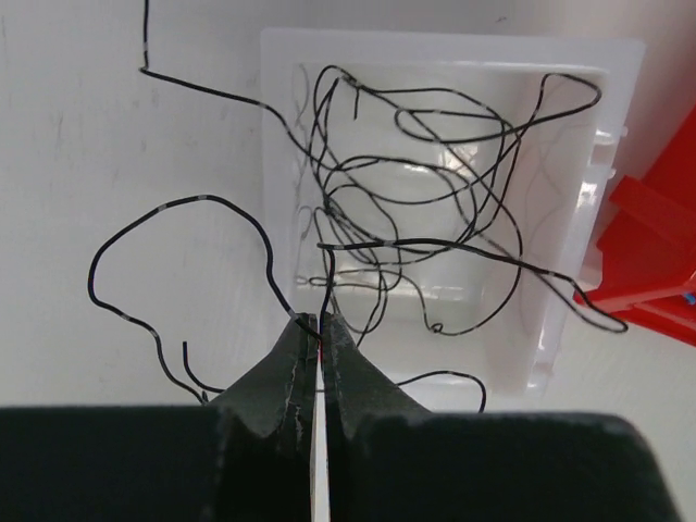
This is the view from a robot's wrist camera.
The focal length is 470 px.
(1) distance camera point 468,82
I need it in cm.
Solution: 22.4 centimetres
(2) At which pixel can you see a white tray, and how far away, in cm?
Solution: 620,64, 14.4 centimetres
